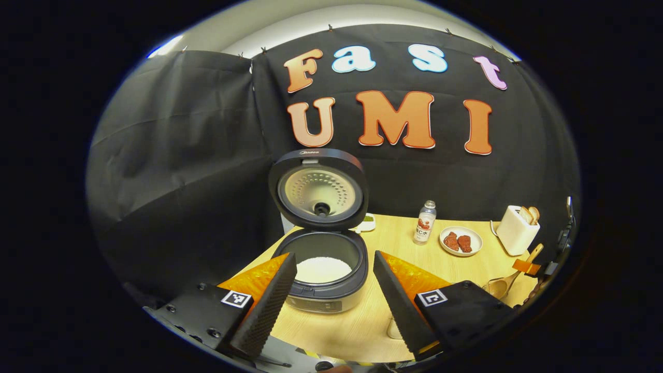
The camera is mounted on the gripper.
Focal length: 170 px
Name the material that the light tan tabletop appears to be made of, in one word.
Wood
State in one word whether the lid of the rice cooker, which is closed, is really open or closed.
Open
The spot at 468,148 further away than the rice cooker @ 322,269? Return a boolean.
true
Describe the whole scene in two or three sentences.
A fisheye view shows a light wooden table with an open rice cooker, a small bottle, a white plate of reddish-brown food and a white container holding utensils. Black cloth hangs behind the table, with colourful letters spelling "Fast UMI" on it. The two jaws of a gripper reach in from the bottom of the view.
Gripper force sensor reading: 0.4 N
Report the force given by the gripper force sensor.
The gripper force sensor reads 0.4 N.
